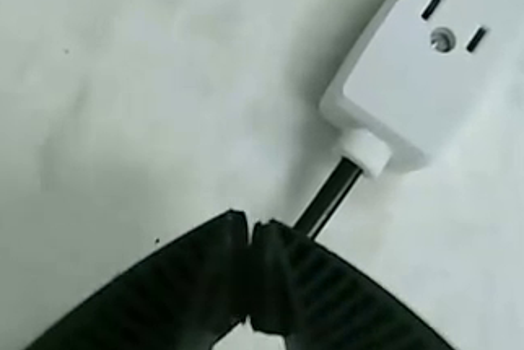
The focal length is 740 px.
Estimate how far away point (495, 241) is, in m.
0.175
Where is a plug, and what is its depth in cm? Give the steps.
Location: (449, 26)
Opposite edges: (370, 23), (479, 100)
Apparent size = √((479 − 370)² + (100 − 23)²) = 133 px
Real size ≈ 2.9 cm
Distance from the camera = focal length × real size ÷ apparent size = 740 × 2.9 ÷ 133 = 16.1 cm
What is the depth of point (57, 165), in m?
0.163
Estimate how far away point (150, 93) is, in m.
0.169
